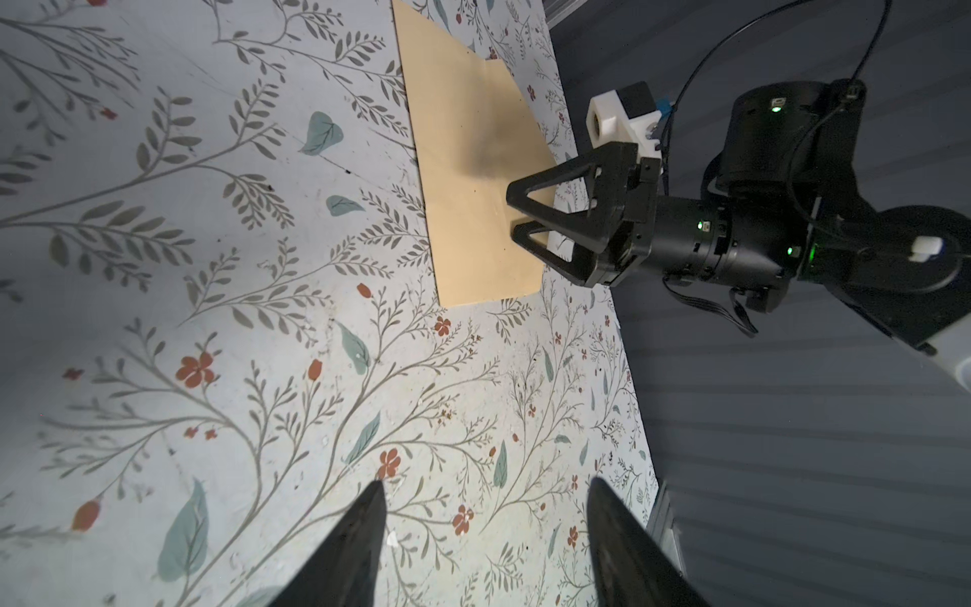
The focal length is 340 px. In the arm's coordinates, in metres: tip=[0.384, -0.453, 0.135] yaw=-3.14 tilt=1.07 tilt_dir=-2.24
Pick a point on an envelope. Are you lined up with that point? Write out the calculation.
Envelope: at (480, 142)
Spot straight below the gripper: (303, 465)
Offset right in the picture ~ 0.115 m
Offset up in the picture ~ 0.245 m
Picture right, in the arm's axes = (cos(yaw), sin(yaw)) = (cos(-3.14), sin(-3.14)) = (-1.000, -0.002)
Picture up, in the arm's axes = (-sin(yaw), cos(yaw)) = (0.002, -1.000)
Move = offset right * picture right + offset up * picture up = 0.115 * (-1.000, -0.002) + 0.245 * (0.002, -1.000) = (-0.115, -0.245) m
Target = tip + move = (0.384, -0.453) + (-0.115, -0.245) = (0.269, -0.698) m
Length of the move = sqrt((-0.115)**2 + (-0.245)**2) = 0.271 m
Lined up (within 0.02 m)? 0.271 >= 0.02, so no
